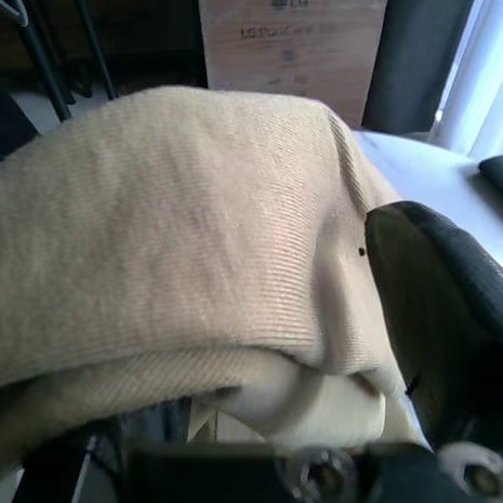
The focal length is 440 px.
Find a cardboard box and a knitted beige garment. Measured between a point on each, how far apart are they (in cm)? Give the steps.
Cardboard box: pixel (293, 44), depth ≈ 90.5 cm
Knitted beige garment: pixel (161, 250), depth ≈ 6.0 cm
Offset in the image plane ≈ 45.2 cm
Depth offset = 90.5 - 6.0 = 84.5 cm
Straight-line distance = √(offset in the image plane² + depth offset²) = √(45.2² + 84.5²) = 95.8 cm
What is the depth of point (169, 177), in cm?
6.5
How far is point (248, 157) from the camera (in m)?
0.07
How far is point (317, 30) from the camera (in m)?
0.89
